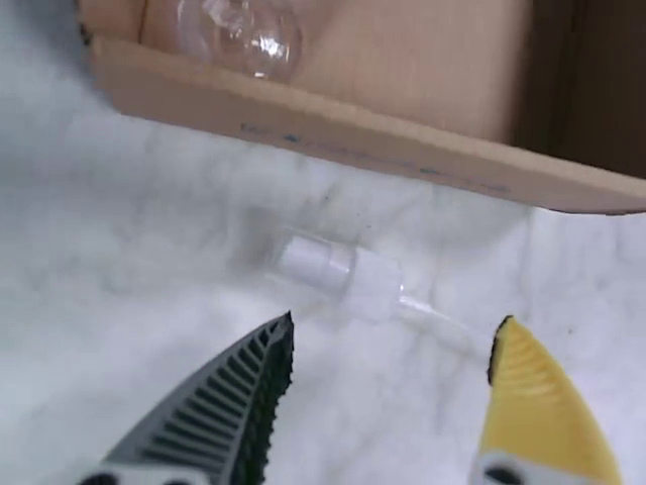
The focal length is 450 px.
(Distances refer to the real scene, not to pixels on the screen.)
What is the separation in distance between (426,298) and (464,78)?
0.258 feet

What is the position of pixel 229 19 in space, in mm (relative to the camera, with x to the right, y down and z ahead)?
(-28, -66, 136)

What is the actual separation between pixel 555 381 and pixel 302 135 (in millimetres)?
81

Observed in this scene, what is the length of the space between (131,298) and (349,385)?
78 mm

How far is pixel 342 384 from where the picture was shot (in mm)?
159

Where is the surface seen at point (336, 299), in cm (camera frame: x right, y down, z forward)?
(0.4, 1.9, 15.5)

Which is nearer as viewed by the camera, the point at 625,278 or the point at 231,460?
the point at 231,460

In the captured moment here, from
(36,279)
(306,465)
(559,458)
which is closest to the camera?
(559,458)

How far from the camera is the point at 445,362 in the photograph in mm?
169

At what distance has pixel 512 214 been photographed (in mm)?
172

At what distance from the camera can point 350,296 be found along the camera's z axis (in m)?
0.16

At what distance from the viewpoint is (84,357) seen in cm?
13.5

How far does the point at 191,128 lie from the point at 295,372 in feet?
0.28

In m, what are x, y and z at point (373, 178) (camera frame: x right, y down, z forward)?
(0.017, -0.023, 0.156)

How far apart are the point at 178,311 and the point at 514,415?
0.10 metres

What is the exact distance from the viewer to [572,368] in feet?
0.61

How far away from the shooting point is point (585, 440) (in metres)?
0.08

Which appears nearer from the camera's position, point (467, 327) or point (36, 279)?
point (36, 279)

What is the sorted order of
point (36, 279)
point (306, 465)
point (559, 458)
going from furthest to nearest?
point (306, 465) > point (36, 279) > point (559, 458)

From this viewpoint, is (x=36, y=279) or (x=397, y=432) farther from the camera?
(x=397, y=432)

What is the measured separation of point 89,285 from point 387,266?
9.4 centimetres

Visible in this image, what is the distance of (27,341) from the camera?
131 millimetres

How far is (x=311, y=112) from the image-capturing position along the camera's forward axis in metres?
0.09
